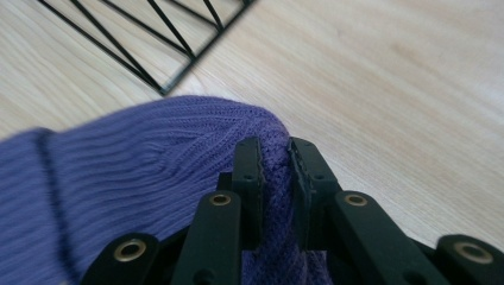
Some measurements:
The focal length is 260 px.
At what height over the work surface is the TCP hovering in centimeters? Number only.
4.3

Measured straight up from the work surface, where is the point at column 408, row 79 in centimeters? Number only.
0.0

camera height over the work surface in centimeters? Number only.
15.2

